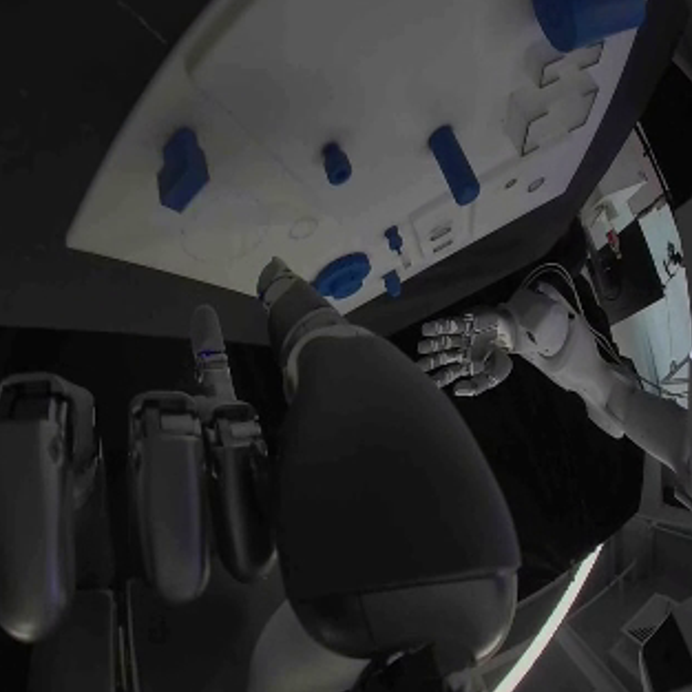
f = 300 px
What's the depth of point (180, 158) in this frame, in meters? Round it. 0.10
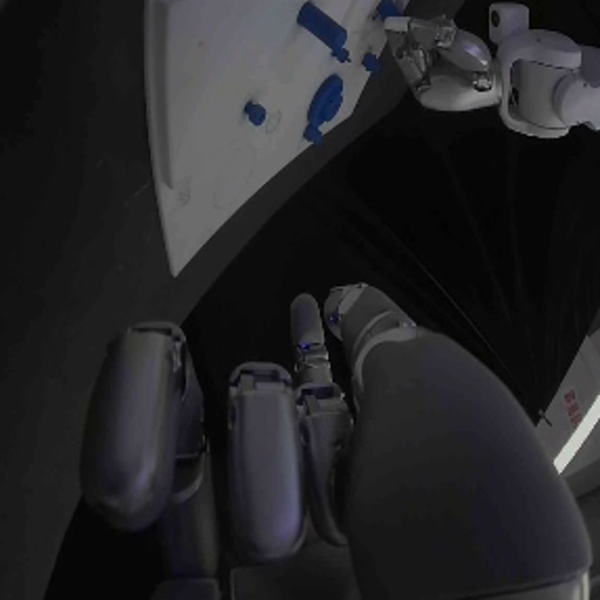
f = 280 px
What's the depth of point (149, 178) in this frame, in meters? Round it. 0.19
